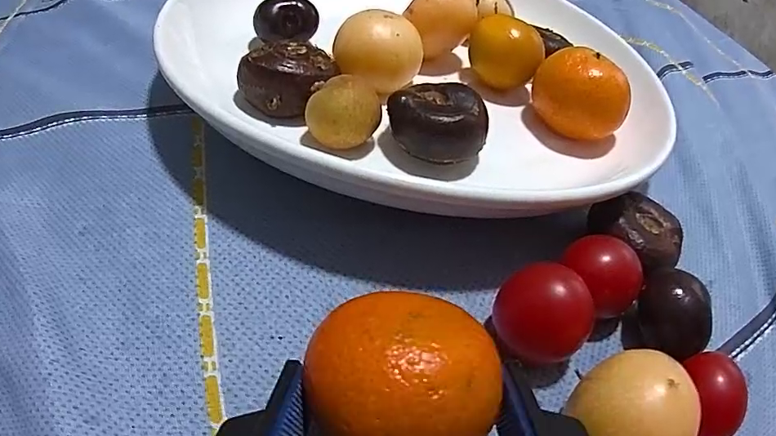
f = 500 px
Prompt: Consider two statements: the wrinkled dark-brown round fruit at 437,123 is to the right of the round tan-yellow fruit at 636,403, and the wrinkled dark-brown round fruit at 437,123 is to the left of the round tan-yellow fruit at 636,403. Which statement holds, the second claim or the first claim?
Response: The second claim

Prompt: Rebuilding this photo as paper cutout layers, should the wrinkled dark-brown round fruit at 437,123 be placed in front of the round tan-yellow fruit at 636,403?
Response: No

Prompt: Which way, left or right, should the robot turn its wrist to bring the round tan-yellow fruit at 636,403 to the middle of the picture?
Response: Right

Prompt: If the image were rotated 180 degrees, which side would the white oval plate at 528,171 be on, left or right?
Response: Left

